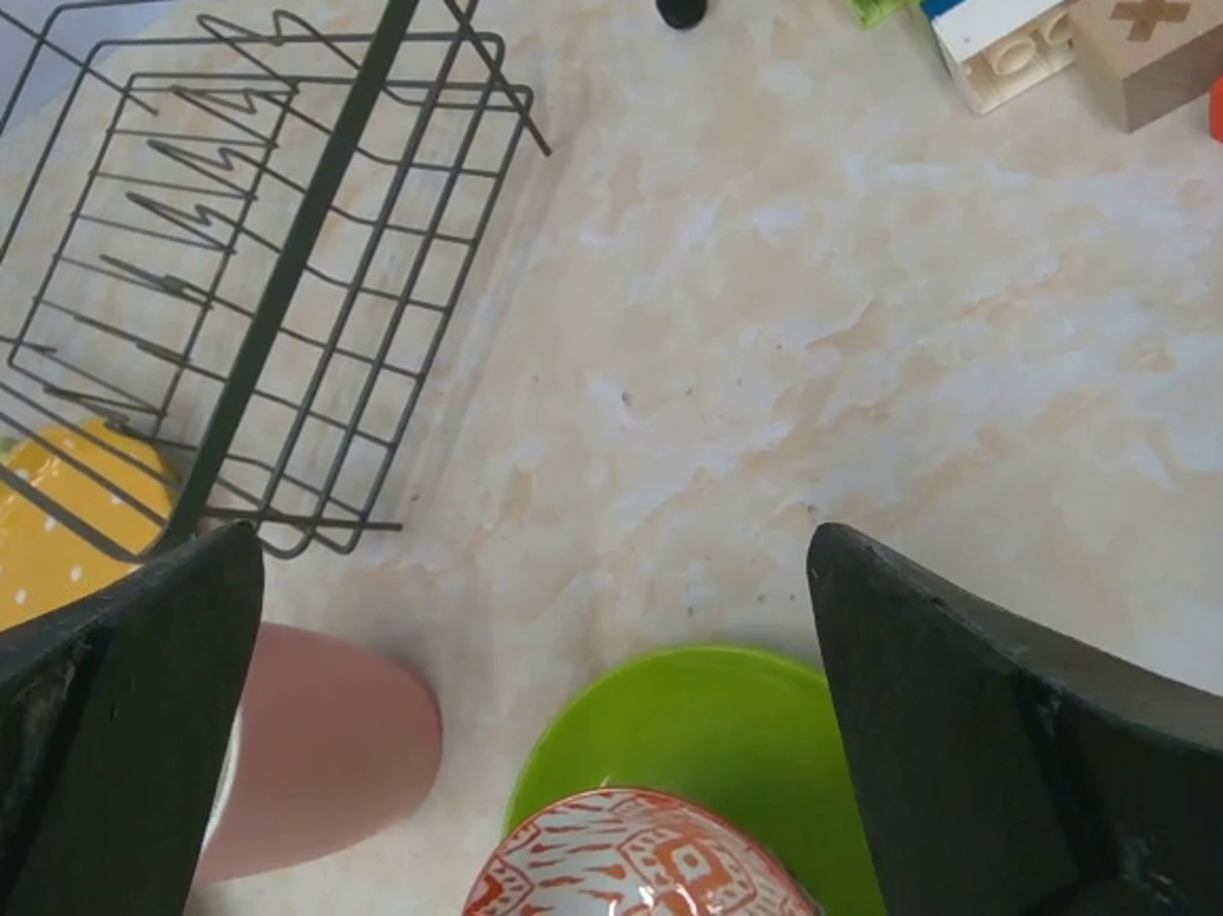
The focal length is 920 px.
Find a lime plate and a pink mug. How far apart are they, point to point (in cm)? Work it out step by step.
Lime plate: at (720, 726), depth ≈ 28.3 cm
Pink mug: at (318, 737), depth ≈ 28.7 cm
Gap across the image ≈ 12.6 cm
Depth gap = 28.7 − 28.3 = 0.4 cm
Distance = √(gap across the image² + depth gap²) = √(12.6² + 0.4²) = 12.6 cm
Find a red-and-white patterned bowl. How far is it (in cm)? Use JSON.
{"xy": [635, 864], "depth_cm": 23.1}
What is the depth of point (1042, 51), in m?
0.278
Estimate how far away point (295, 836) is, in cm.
28.5
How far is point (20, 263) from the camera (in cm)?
67.7
